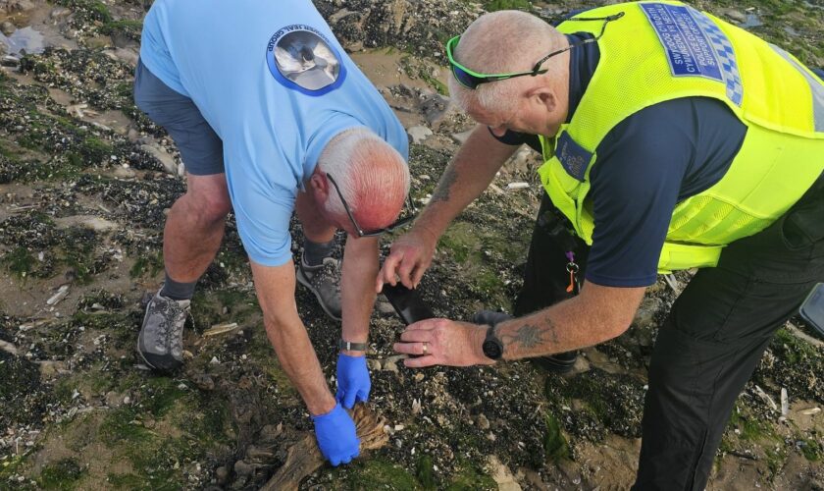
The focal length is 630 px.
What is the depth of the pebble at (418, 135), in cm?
553.9
